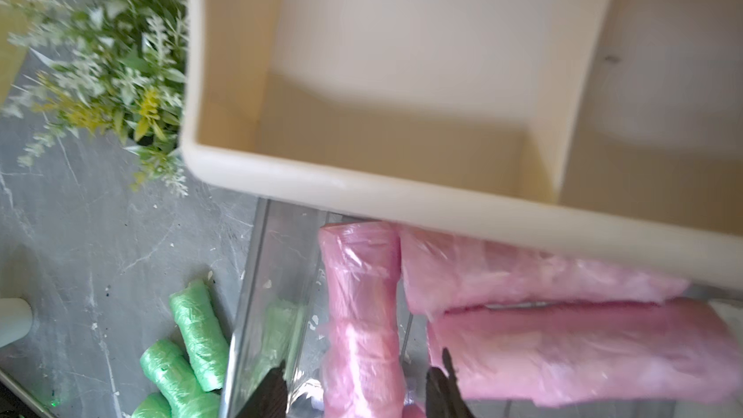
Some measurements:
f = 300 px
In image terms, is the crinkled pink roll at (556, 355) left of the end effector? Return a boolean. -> false
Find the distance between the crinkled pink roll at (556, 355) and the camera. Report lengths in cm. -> 11.0 cm
